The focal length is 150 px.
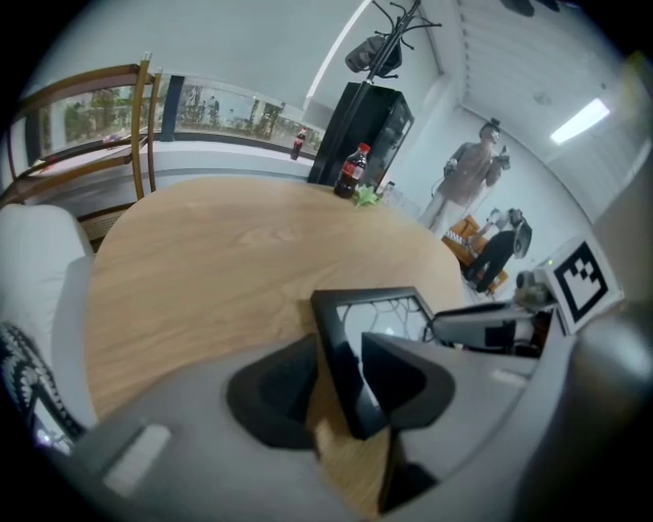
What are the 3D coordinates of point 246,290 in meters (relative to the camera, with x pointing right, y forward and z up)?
(-0.070, 0.116, -0.027)

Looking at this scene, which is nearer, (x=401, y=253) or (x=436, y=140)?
(x=401, y=253)

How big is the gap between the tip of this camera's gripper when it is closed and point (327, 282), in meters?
0.058

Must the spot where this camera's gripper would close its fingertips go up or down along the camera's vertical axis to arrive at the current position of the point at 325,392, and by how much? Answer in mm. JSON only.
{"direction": "down", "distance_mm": 36}

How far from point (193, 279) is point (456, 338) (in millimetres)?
251

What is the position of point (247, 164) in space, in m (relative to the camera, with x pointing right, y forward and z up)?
(-0.466, 0.721, 0.513)

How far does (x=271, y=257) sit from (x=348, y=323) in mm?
99

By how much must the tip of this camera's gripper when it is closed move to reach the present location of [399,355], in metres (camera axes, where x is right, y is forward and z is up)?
(0.027, -0.042, 0.002)

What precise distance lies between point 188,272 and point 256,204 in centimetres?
15.0

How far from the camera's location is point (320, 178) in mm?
823

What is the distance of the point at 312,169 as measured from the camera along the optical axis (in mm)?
1002

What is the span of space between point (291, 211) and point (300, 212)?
1.7cm

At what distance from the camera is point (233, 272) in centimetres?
12.1

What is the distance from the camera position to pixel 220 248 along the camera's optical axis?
133 mm

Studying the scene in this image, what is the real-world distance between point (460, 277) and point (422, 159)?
2.938 metres

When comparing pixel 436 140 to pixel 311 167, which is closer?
pixel 311 167

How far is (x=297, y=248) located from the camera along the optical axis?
182 millimetres

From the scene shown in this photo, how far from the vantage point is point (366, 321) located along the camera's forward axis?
130mm

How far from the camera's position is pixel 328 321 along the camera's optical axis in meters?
0.113

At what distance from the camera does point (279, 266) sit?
0.489 ft

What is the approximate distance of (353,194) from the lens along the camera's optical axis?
0.471 m

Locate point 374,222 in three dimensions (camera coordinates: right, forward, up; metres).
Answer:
(0.110, 0.378, 0.086)

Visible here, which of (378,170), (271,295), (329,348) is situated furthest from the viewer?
(378,170)

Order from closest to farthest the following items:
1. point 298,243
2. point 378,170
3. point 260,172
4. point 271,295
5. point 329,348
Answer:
point 329,348, point 271,295, point 298,243, point 260,172, point 378,170

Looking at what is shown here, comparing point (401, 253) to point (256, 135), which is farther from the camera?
point (256, 135)

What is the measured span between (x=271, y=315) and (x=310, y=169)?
1167 millimetres

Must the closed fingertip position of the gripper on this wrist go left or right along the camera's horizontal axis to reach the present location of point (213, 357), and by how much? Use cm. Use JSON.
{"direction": "left", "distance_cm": 8.0}
